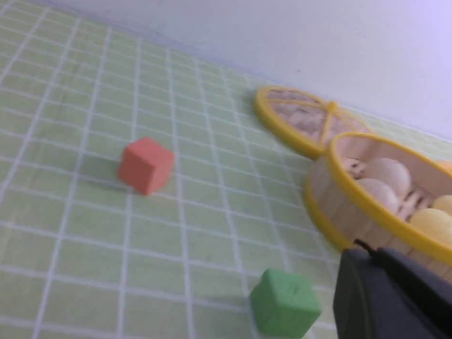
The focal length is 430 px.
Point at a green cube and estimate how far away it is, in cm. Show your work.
Position in the image: (286, 307)
Edge pixels: (250, 299), (321, 310)
Size in the image = √((321 − 250)² + (310 − 299)²) = 72 px
Physical size ≈ 5.2 cm
Depth = focal length × physical size ÷ size in the image = 430 × 5.2 ÷ 72 = 31.1 cm
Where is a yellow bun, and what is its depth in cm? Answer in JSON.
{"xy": [450, 203], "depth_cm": 48.0}
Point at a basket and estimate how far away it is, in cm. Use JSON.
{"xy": [350, 217], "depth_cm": 41.7}
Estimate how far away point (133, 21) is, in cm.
71.0
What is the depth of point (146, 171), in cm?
37.4
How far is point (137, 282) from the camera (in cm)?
30.5
